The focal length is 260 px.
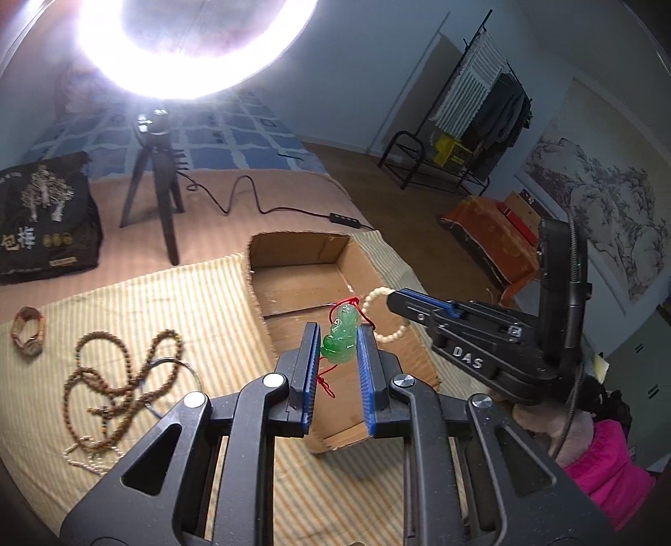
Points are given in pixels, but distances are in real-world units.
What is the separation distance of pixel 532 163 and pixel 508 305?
84.28 inches

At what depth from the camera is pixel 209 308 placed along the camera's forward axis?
280 millimetres

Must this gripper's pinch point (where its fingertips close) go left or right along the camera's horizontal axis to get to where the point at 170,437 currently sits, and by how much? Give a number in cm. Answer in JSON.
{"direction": "left", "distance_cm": 4.7}

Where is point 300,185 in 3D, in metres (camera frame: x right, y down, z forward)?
(-0.081, -0.182, 0.570)

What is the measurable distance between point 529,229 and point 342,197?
1538mm

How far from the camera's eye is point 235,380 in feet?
0.776

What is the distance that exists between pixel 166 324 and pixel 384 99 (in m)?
2.047

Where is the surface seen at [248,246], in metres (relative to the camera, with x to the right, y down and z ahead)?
(-0.102, -0.022, 0.287)

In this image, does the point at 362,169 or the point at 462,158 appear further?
the point at 462,158

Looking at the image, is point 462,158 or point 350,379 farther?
point 462,158

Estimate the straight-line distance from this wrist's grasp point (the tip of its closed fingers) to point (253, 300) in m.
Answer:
0.142

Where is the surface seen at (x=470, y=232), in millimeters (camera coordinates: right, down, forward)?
(858, -211, 1490)

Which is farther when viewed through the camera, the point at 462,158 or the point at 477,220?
the point at 462,158

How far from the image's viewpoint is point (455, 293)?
3.748 ft

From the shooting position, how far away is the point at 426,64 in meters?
1.502

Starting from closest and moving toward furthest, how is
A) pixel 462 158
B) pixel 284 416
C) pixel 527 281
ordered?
pixel 284 416 < pixel 527 281 < pixel 462 158

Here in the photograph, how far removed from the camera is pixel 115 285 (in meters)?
0.230

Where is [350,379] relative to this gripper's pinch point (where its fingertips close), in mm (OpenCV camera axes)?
(17, 101, 157)

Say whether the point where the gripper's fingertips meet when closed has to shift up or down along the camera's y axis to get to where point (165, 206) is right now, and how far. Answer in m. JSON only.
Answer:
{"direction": "up", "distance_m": 0.109}

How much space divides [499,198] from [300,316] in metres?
3.169

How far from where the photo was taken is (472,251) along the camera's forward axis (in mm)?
1508

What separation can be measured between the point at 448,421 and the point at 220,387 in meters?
0.236

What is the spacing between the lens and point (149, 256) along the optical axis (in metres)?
0.288

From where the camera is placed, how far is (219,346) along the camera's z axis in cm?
25.4

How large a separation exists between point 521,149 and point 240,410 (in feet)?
11.342

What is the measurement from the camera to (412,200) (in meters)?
1.715

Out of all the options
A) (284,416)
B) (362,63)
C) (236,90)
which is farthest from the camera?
(362,63)
